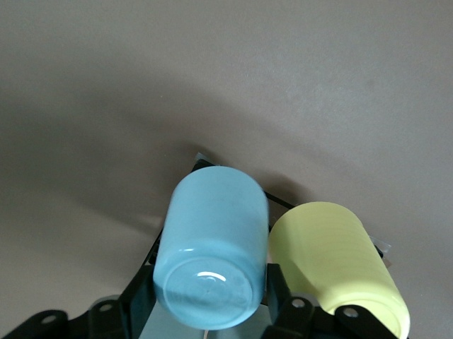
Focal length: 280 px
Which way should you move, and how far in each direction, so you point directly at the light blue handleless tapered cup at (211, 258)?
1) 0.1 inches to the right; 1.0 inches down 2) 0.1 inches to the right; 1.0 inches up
2
